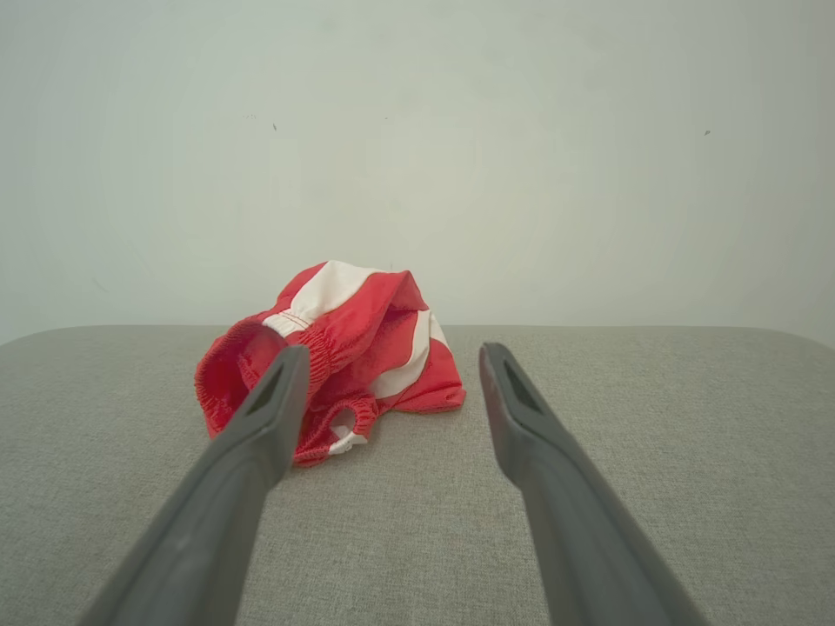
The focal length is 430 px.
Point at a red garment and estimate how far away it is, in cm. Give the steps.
Position in the image: (352, 311)
Endpoints: (286, 285), (351, 445)
Size in the image = √((351 - 286)² + (445 - 285)²) = 173 px
Real size ≈ 11.6 cm
Distance = focal length × real size / size in the image = 430 × 11.6 / 173 = 28.8 cm
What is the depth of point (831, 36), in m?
0.470
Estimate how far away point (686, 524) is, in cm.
24.0
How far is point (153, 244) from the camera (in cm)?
73.4
